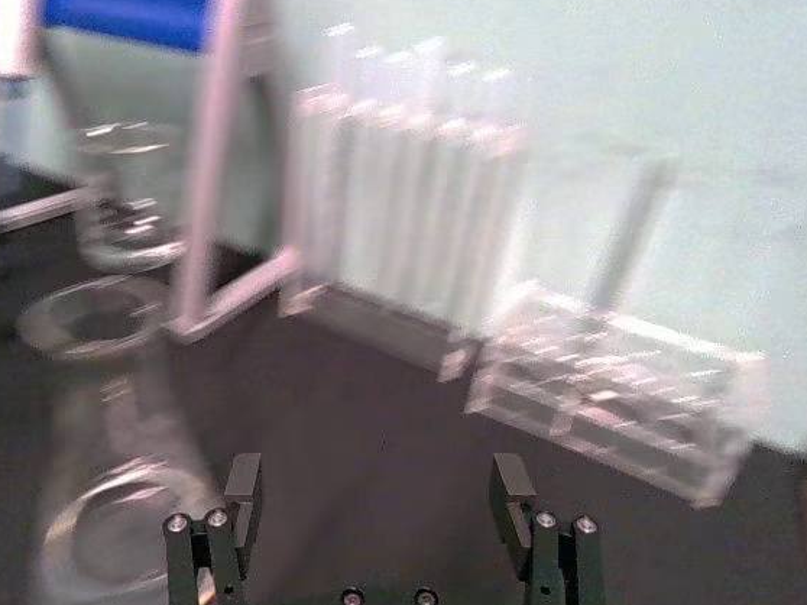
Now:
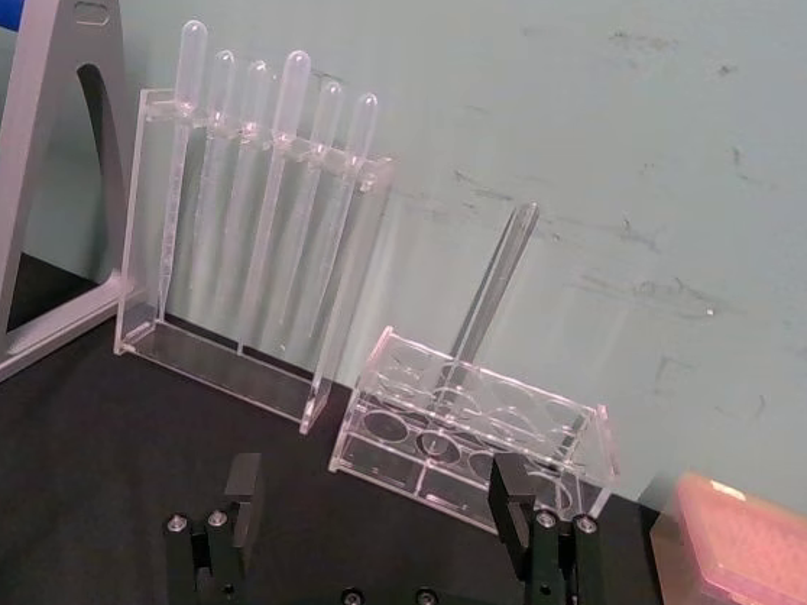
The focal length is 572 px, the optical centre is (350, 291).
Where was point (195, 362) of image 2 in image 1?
[354, 320]
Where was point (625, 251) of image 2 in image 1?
[771, 194]
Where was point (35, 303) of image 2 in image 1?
[223, 275]
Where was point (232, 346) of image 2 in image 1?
[386, 302]
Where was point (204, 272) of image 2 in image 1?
[358, 242]
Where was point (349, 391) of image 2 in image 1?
[485, 342]
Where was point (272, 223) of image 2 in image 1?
[415, 194]
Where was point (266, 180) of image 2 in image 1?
[408, 155]
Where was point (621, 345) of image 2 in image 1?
[770, 290]
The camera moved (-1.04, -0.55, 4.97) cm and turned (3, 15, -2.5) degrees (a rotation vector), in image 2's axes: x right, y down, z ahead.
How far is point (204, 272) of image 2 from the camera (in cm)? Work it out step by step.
Same point in image 1: (358, 242)
Lens distortion: small
Without the rotation = (358, 242) rotated by (-3, -15, 2.5) degrees = (207, 268)
Disparity in y = 268 − 272 = -4 px, too small to triangulate
Depth ≈ 45.6 cm
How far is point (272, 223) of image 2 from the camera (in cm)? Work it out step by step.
Same point in image 1: (415, 194)
Lens distortion: small
Without the rotation = (415, 194) rotated by (-3, -15, 2.5) degrees = (268, 224)
Disparity in x = 268 − 272 = -4 px, too small to triangulate
Depth ≈ 42.2 cm
